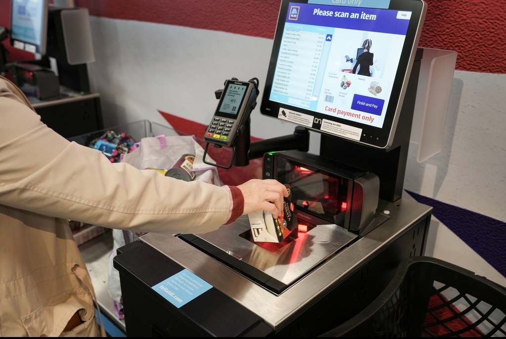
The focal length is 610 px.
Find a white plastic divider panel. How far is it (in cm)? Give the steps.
Location: (433, 101)
Endpoints: (423, 160), (440, 50)
Span in pixels = sqrt((440 - 423)^2 + (160 - 50)^2) = 111 px
Physical span: about 25.8 cm
Distance from the camera = focal length * physical span / span in pixels = 610 * 25.8 / 111 = 141.8 cm
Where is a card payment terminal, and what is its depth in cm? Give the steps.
Location: (232, 111)
Endpoints: (215, 144), (253, 78)
Span in pixels = sqrt((253 - 215)^2 + (144 - 78)^2) = 76 px
Physical span: about 18.5 cm
Distance from the camera = focal length * physical span / span in pixels = 610 * 18.5 / 76 = 148.5 cm
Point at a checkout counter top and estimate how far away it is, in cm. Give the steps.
Location: (285, 271)
Endpoints: (142, 240), (423, 236)
Span in pixels = sqrt((423 - 142)^2 + (240 - 236)^2) = 281 px
Physical span: about 60.6 cm
Distance from the camera = focal length * physical span / span in pixels = 610 * 60.6 / 281 = 131.6 cm
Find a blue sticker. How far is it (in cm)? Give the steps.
Location: (182, 288)
Endpoints: (151, 288), (211, 286)
Span in pixels = sqrt((211 - 151)^2 + (288 - 286)^2) = 60 px
Physical span: about 12.4 cm
Distance from the camera = focal length * physical span / span in pixels = 610 * 12.4 / 60 = 126.1 cm
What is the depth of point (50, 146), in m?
1.09
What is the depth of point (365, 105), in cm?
131.5
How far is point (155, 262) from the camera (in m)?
1.33
